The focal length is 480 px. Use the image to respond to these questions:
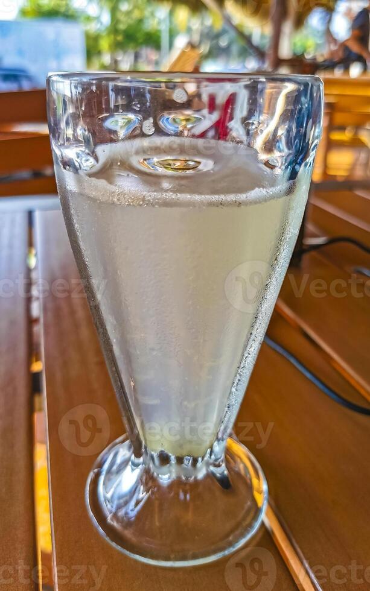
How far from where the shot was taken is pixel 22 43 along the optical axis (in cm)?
384

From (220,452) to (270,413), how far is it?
45mm

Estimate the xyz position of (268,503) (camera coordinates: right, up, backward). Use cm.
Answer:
(4, -9, -21)

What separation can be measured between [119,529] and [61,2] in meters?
6.17

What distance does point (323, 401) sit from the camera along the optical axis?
0.28 metres

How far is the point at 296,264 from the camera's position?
45cm

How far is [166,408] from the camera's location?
20cm

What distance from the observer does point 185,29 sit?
4621mm

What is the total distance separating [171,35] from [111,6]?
0.73m

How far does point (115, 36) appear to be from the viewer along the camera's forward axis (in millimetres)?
5832

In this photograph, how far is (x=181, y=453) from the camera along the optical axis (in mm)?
226

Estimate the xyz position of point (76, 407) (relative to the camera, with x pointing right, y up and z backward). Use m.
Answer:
(-0.06, -0.06, -0.27)

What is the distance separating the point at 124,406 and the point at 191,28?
4958mm

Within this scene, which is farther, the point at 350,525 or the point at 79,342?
the point at 79,342

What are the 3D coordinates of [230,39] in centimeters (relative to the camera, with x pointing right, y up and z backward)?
(41, 230, -427)

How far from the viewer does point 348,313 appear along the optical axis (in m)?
0.37

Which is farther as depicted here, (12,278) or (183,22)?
(183,22)

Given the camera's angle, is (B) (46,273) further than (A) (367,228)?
No

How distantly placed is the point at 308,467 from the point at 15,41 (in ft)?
14.5

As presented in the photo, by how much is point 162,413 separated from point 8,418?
0.32ft

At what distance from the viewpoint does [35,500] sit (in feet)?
0.69

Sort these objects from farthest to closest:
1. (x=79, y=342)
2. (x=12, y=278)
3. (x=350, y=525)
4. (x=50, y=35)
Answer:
(x=50, y=35) > (x=12, y=278) > (x=79, y=342) > (x=350, y=525)

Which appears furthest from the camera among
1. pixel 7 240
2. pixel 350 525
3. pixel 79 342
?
pixel 7 240
